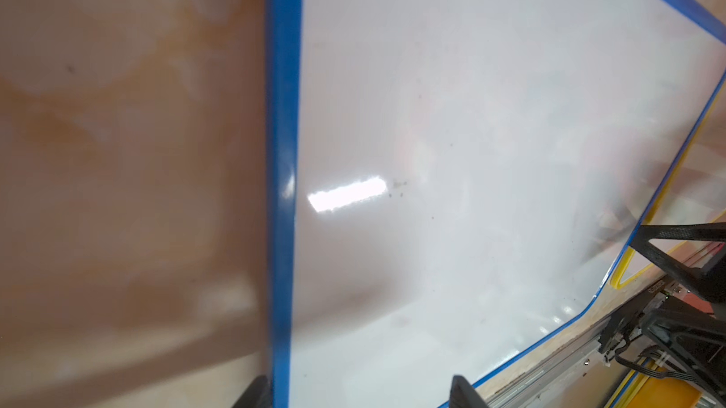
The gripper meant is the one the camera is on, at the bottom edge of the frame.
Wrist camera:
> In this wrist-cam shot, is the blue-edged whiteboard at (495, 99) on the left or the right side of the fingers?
right
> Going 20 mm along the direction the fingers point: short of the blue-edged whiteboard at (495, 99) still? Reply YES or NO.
YES
